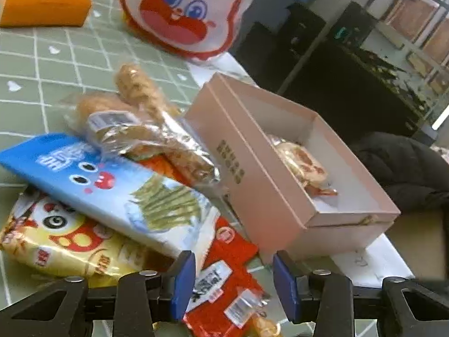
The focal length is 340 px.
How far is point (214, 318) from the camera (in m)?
0.199
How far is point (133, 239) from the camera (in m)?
0.177
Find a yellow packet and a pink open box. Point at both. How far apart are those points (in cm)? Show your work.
Yellow packet: at (66, 244), depth ≈ 16.1 cm
Pink open box: at (277, 204), depth ≈ 27.1 cm
Difference across the image ≈ 12.6 cm
Depth difference = 27.1 - 16.1 = 11.0 cm
Total distance = √(difference across the image² + depth difference²) = √(12.6² + 11.0²) = 16.7 cm
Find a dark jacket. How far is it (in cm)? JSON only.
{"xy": [434, 186], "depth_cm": 68.0}
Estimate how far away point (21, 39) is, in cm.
32.3
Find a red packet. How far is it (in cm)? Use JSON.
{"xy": [228, 285], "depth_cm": 22.5}
